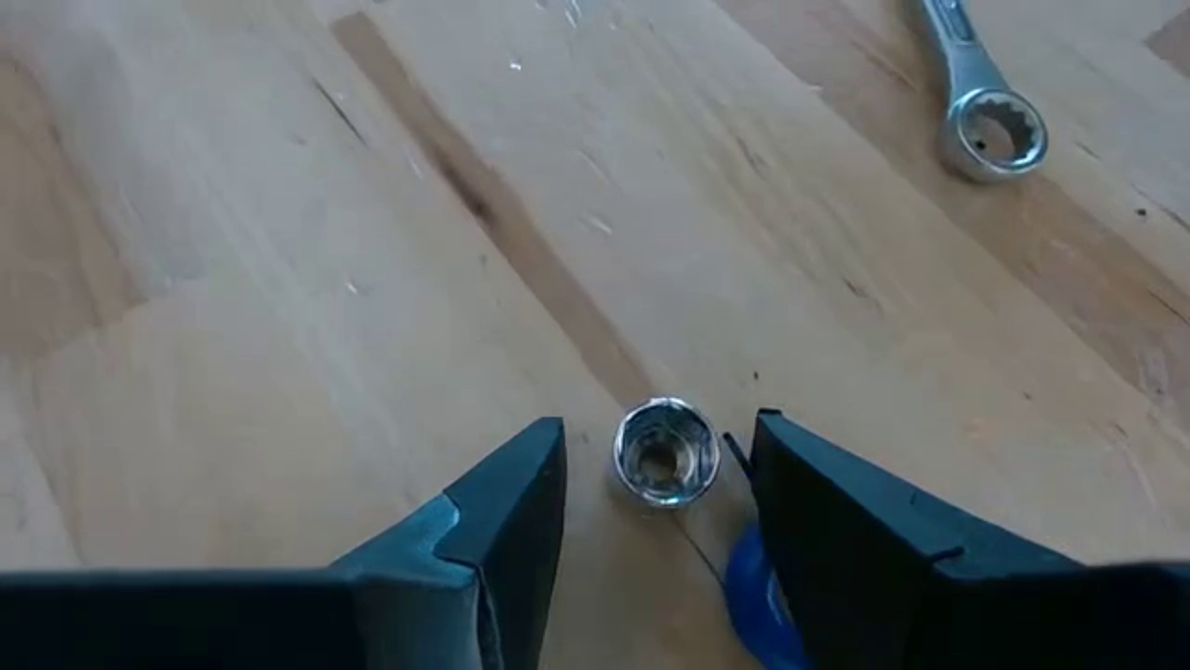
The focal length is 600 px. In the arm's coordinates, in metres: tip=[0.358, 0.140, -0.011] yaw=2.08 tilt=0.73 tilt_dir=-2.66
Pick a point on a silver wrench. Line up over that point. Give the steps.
Silver wrench: pixel (993, 131)
Spot straight below the gripper: (664, 439)
Error right in the image: about 0.081 m
Error up in the image: about 0.075 m
Image right, in the arm's axes = (cos(yaw), sin(yaw)) = (cos(2.08), sin(2.08)) = (-0.487, 0.873)
Image up, in the arm's axes = (-sin(yaw), cos(yaw)) = (-0.873, -0.487)
Move = error right * image right + error up * image up = 0.081 * (-0.487, 0.873) + 0.075 * (-0.873, -0.487) = (-0.105, 0.034) m
Target = tip + move = (0.358, 0.140) + (-0.105, 0.034) = (0.253, 0.174) m
Length of the move = sqrt((-0.105)^2 + 0.034^2) = 0.110 m
Lined up before moving (within 0.02 m)? 0.110 >= 0.02, so no
